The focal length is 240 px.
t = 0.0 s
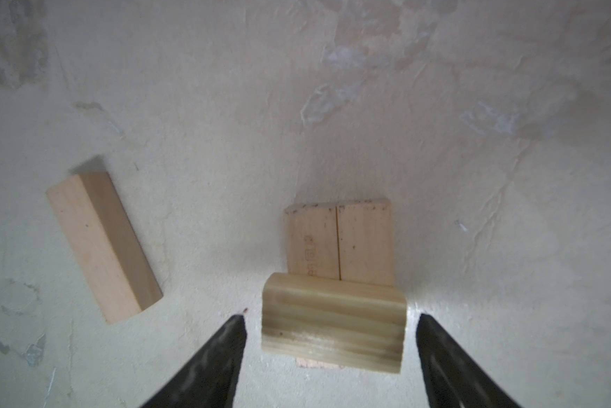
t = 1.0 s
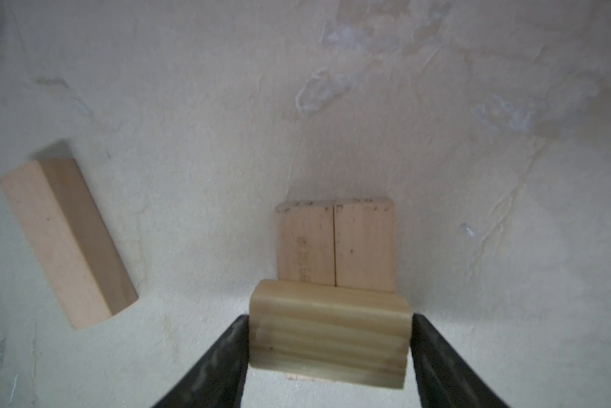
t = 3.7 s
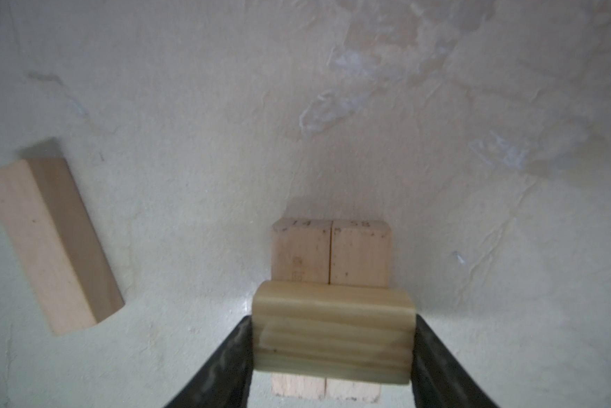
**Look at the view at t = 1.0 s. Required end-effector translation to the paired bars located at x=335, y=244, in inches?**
Estimate: 0.1 inches to the right, 1.1 inches up and 0.7 inches forward.

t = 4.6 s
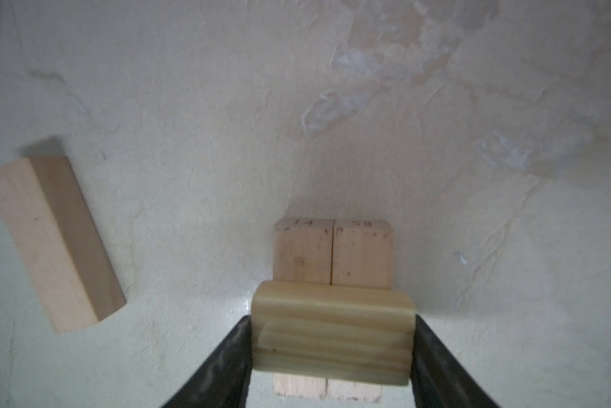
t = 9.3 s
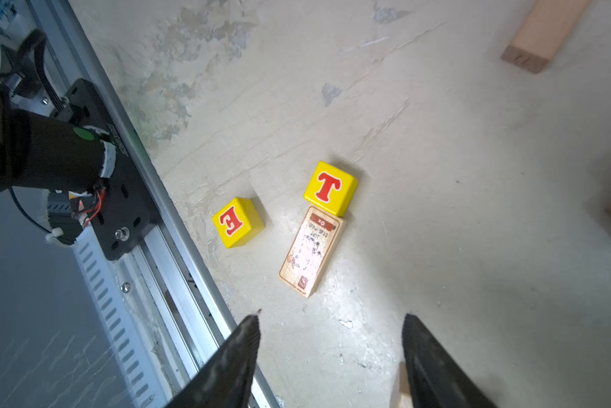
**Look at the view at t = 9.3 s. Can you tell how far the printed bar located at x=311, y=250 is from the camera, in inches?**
The printed bar located at x=311, y=250 sits about 6.8 inches away.

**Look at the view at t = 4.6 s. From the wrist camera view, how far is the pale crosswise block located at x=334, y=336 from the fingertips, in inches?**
Estimated at 0.3 inches.

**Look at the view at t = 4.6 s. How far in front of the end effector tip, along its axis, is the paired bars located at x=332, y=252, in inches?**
0.6 inches or so.

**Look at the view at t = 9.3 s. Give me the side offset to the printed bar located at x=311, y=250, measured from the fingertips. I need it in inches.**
For the printed bar located at x=311, y=250: 0.5 inches to the left.

